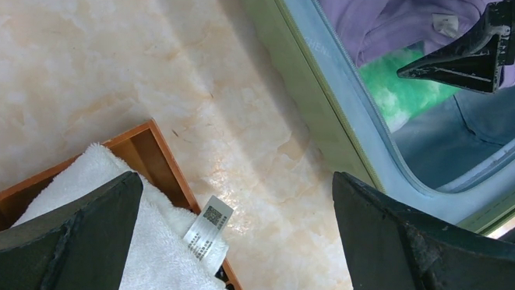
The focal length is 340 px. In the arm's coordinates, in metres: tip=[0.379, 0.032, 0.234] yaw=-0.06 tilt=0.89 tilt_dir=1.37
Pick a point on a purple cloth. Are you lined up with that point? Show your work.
Purple cloth: at (379, 20)
Where the gripper would land if lowered vertically: (200, 157)
Gap right in the image: about 0.169 m
Gap up in the image: about 0.135 m
Image right, in the arm's axes = (cos(yaw), sin(yaw)) = (cos(-0.06), sin(-0.06)) = (0.998, -0.060)
Image up, in the arm's axes = (-sin(yaw), cos(yaw)) = (0.060, 0.998)
Move = gap right * image right + gap up * image up = 0.169 * (0.998, -0.060) + 0.135 * (0.060, 0.998) = (0.177, 0.125) m
Target = tip + move = (0.379, 0.032) + (0.177, 0.125) = (0.556, 0.157) m
Length of the move = sqrt(0.177^2 + 0.125^2) = 0.217 m
Lined up (within 0.02 m)? 0.217 >= 0.02, so no
